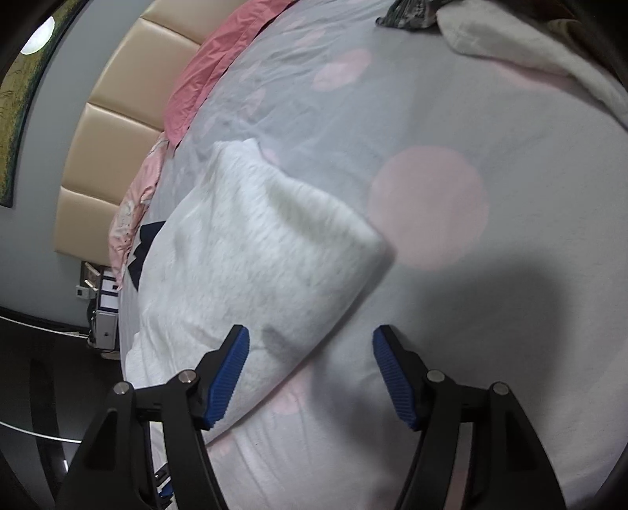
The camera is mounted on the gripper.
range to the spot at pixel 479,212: 9.2 centimeters.
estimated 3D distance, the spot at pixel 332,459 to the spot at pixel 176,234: 28.7 centimeters.
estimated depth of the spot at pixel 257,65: 35.8 centimeters.
